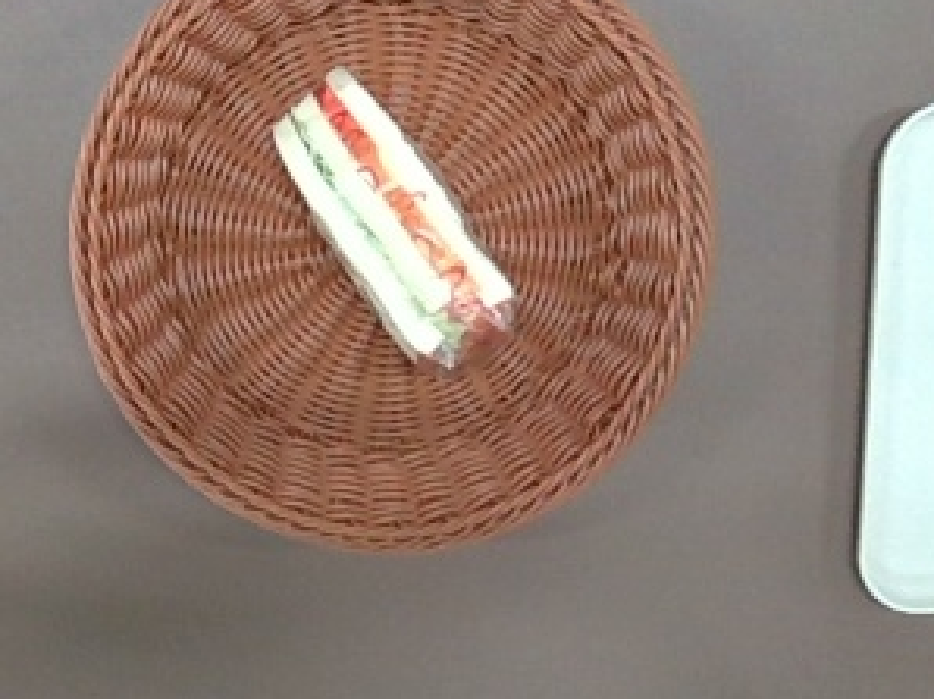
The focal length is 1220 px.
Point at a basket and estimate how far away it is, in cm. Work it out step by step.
Pixel: (239, 346)
Endpoints: (73, 230), (709, 230)
Apparent span = 709 − 73 = 636 px
True span ≈ 28.9 cm
Distance = focal length × true span / apparent span = 1220 × 28.9 / 636 = 55.4 cm
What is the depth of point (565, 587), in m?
0.648
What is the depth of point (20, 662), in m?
0.657
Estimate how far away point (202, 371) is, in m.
0.605
